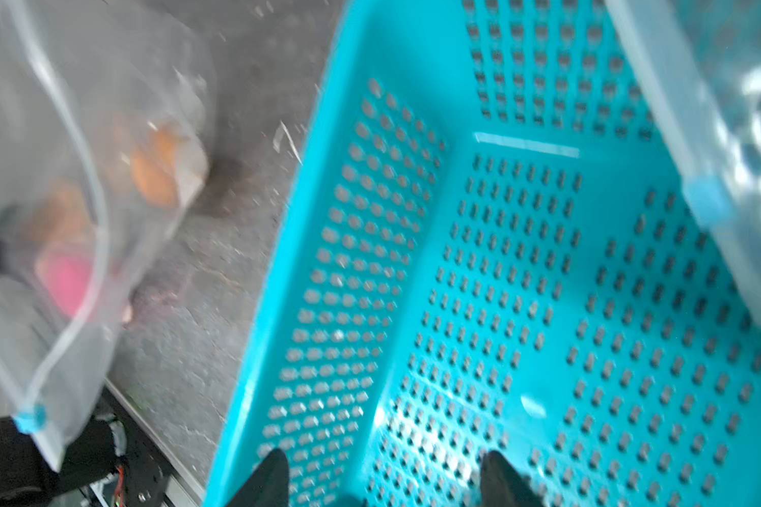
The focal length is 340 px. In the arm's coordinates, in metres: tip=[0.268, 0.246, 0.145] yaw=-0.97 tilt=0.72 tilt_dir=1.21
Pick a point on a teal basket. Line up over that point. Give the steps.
Teal basket: pixel (504, 302)
Where the gripper would land: (486, 380)
Offset right in the image ≈ 0.012 m
Offset up in the image ≈ 0.045 m
Image right, in the arm's axes = (cos(yaw), sin(yaw)) = (cos(-0.97), sin(-0.97)) = (0.565, -0.825)
Image up, in the arm's axes = (-sin(yaw), cos(yaw)) = (0.825, 0.565)
Move = offset right × image right + offset up × image up = 0.012 × (0.565, -0.825) + 0.045 × (0.825, 0.565) = (0.044, 0.016) m
Goal = tip + move = (0.268, 0.246) + (0.044, 0.016) = (0.312, 0.262) m
Distance to move = √(0.044² + 0.016²) = 0.047 m
Lined up to begin with (within 0.02 m)? 0.047 ≥ 0.02, so no
